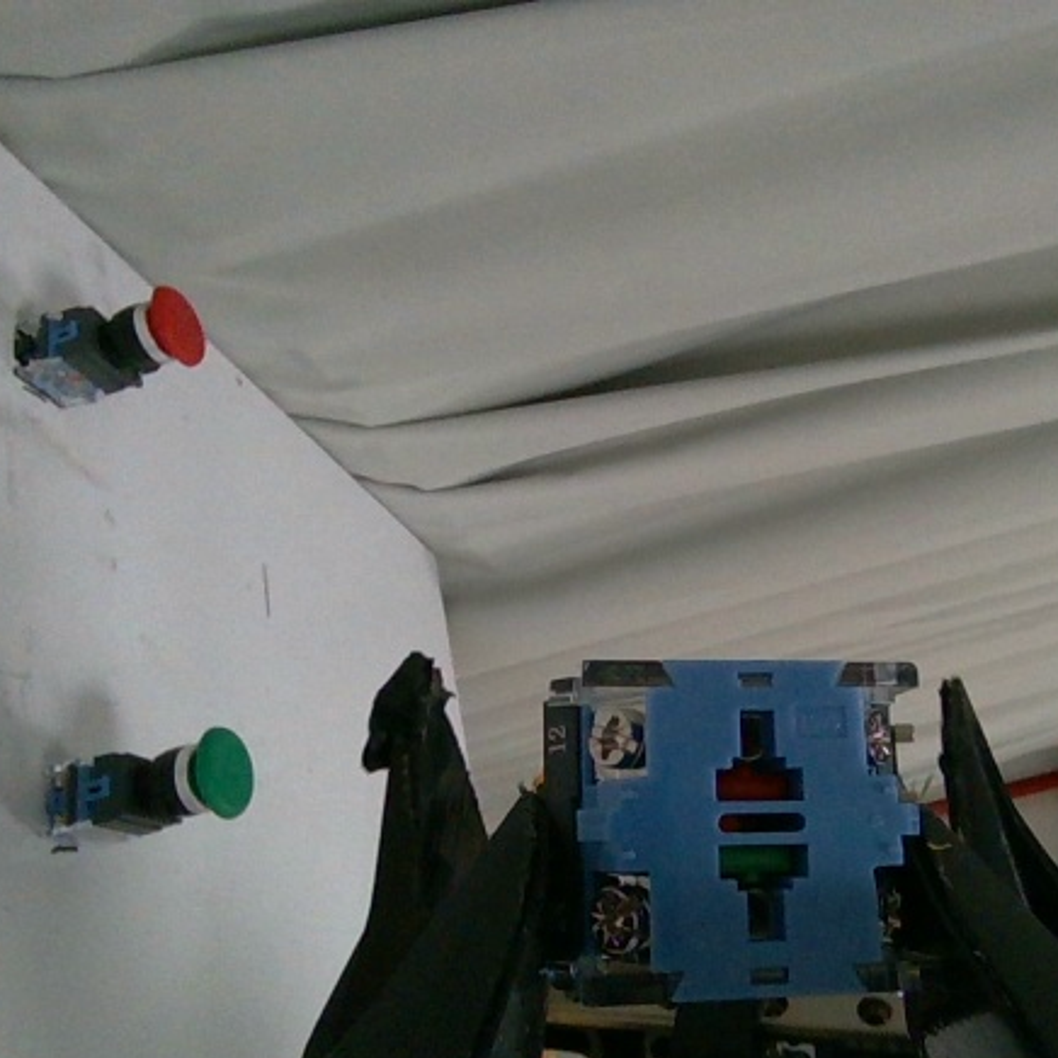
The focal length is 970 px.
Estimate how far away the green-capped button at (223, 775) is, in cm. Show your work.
Actual size ≈ 3.6 cm
Opposite edges: (223, 729), (223, 816)
Size in the image = 816 − 729 = 87 px
Distance from the camera = focal length × actual size / size in the image = 970 × 3.6 / 87 = 40.1 cm
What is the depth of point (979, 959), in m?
0.076
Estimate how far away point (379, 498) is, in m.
0.819
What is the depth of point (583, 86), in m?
0.459
